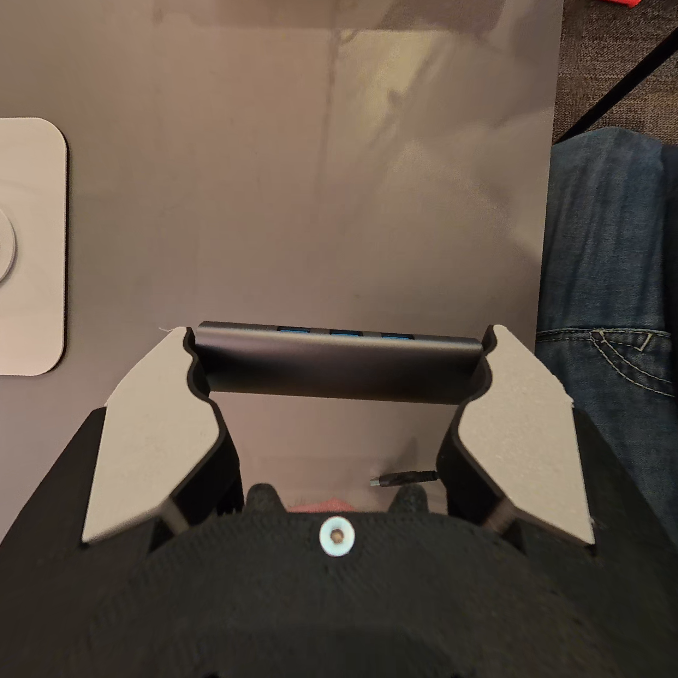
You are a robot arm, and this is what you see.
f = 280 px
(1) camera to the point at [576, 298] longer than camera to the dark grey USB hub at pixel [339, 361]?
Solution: Yes
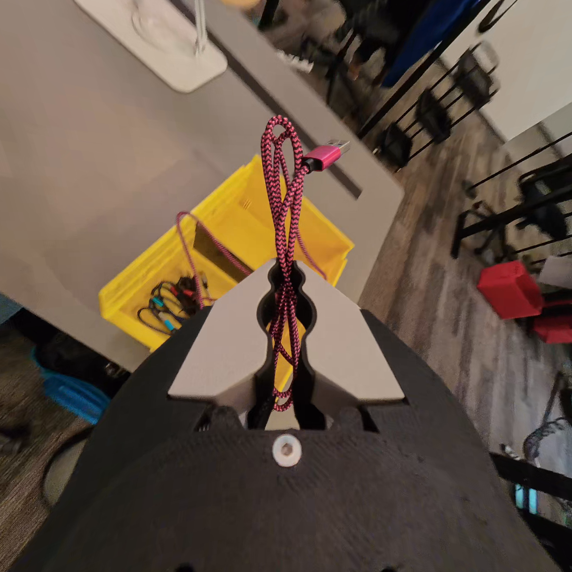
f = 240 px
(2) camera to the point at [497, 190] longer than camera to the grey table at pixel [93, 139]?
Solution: Yes
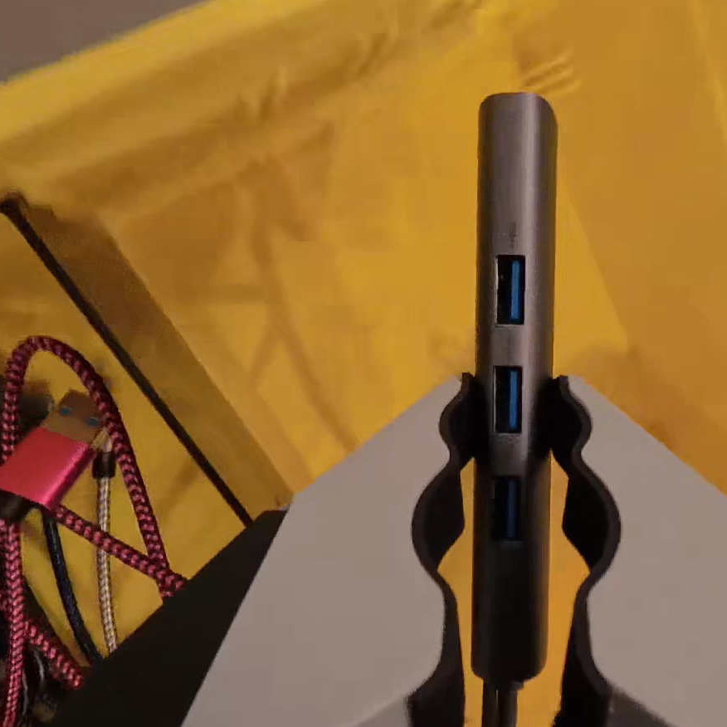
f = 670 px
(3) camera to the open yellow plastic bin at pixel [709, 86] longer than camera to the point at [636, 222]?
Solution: No
